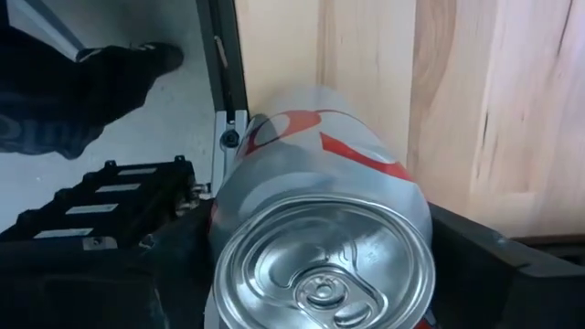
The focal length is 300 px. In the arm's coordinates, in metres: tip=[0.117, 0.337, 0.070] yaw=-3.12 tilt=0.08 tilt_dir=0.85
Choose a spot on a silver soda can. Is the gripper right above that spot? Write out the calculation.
Silver soda can: at (320, 246)
Spot straight below the gripper: (320, 214)
Offset right in the image ≈ -0.002 m
Offset up in the image ≈ 0.013 m, after correcting for the viewing angle (in raw pixels, the point is below the landing spot)
Image right, in the arm's axes = (cos(yaw), sin(yaw)) = (cos(-3.12), sin(-3.12)) = (-1.000, -0.022)
Image up, in the arm's axes = (-sin(yaw), cos(yaw)) = (0.022, -1.000)
Move = offset right * image right + offset up * image up = -0.002 * (-1.000, -0.022) + 0.013 * (0.022, -1.000) = (0.002, -0.013) m
Target = tip + move = (0.117, 0.337) + (0.002, -0.013) = (0.119, 0.324) m
Distance to move = sqrt(0.002^2 + (-0.013)^2) = 0.013 m
Lined up (within 0.02 m)? 0.013 < 0.02, so yes
